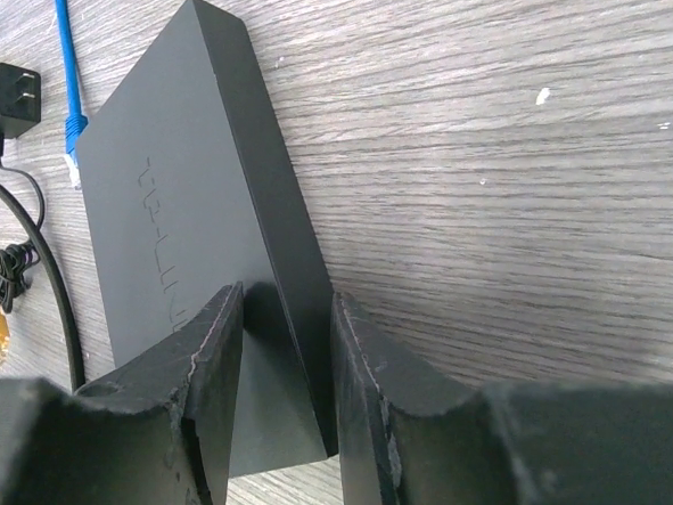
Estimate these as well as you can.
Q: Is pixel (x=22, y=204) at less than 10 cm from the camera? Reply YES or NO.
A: NO
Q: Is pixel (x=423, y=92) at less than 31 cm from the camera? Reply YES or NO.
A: YES
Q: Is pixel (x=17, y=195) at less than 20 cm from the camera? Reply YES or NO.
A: NO
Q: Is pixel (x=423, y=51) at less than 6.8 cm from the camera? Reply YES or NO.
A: NO
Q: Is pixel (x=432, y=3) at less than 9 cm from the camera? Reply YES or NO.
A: NO
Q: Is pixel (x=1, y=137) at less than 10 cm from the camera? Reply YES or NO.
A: NO
